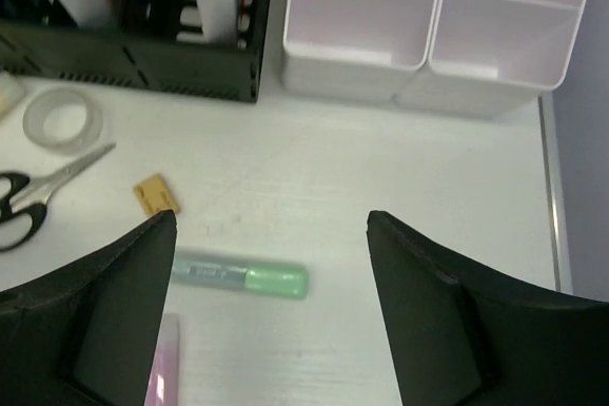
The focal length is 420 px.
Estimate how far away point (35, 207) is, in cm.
30.3
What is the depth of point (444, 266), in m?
0.09
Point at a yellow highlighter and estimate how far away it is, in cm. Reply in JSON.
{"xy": [3, 92], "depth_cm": 31.6}
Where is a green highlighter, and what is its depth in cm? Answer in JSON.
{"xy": [204, 269], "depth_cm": 29.2}
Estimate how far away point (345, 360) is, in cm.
29.6
